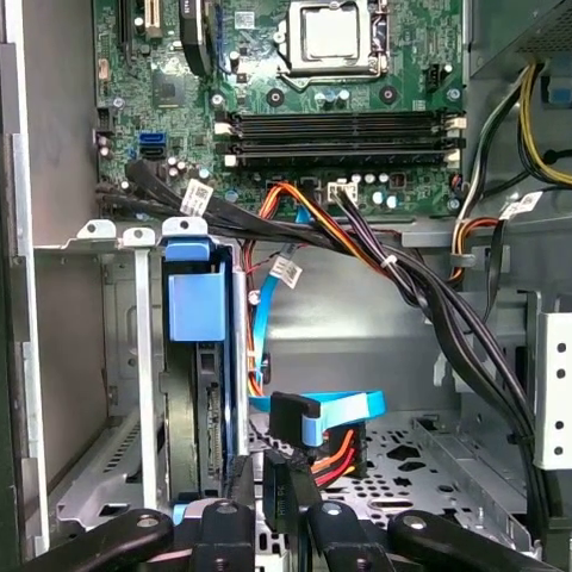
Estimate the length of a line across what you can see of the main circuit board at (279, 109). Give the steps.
True size ≈ 23.9 cm
Edge pixels: (99, 109), (461, 109)
Size in pixels = 461 - 99 = 362 px
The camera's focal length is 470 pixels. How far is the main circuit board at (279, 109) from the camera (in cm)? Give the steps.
Depth = focal length × true size / size in pixels = 470 × 23.9 / 362 = 31.0 cm
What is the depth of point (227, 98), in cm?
31.2
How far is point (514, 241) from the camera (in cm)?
25.0
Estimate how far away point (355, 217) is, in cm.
27.1
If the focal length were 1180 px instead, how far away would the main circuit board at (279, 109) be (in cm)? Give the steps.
Depth = focal length × true size / size in pixels = 1180 × 23.9 / 362 = 77.9 cm
